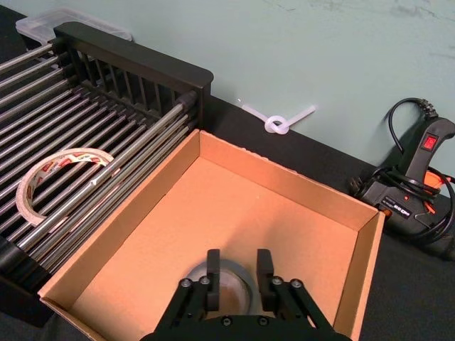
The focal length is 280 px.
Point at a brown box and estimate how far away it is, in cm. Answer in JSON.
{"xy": [215, 195], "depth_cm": 29.2}
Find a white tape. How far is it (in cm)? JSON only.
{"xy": [50, 165], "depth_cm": 27.9}
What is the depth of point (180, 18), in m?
0.35
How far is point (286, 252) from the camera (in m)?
0.26
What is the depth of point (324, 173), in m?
0.32
